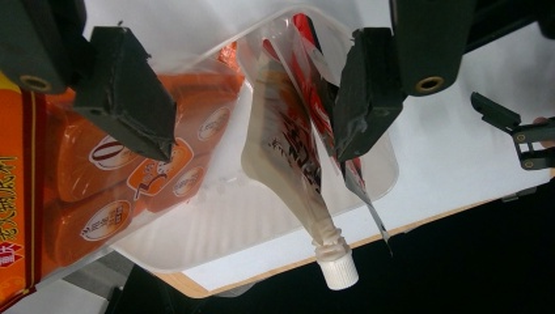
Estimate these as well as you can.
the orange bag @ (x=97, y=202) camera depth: 179 millimetres
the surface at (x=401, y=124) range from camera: 286 millimetres
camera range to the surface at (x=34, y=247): 161 millimetres
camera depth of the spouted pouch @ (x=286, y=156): 124 millimetres
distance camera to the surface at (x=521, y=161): 221 millimetres
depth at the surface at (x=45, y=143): 125 millimetres
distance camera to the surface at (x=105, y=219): 196 millimetres
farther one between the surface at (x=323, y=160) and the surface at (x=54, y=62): The surface at (x=323, y=160)
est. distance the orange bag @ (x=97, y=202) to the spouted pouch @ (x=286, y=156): 133 millimetres
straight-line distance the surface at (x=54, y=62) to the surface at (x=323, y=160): 222 millimetres
